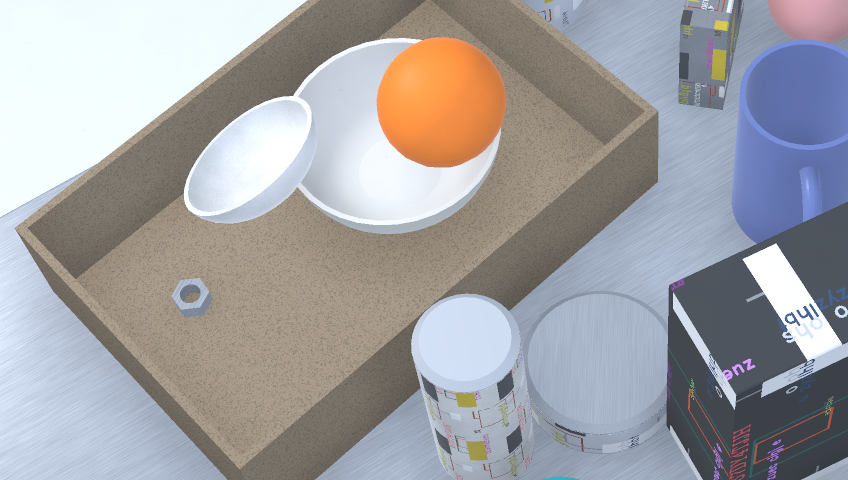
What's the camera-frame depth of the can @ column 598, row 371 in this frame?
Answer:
97 cm
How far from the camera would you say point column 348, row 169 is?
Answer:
108 cm
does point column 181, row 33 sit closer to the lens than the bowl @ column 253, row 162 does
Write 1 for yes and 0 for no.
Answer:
0
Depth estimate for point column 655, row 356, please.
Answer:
97 cm
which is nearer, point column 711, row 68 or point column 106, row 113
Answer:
point column 711, row 68
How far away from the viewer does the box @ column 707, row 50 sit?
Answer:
104 cm
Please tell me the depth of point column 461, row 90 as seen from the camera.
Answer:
99 cm
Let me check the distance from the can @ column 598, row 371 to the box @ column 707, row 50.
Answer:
20 cm
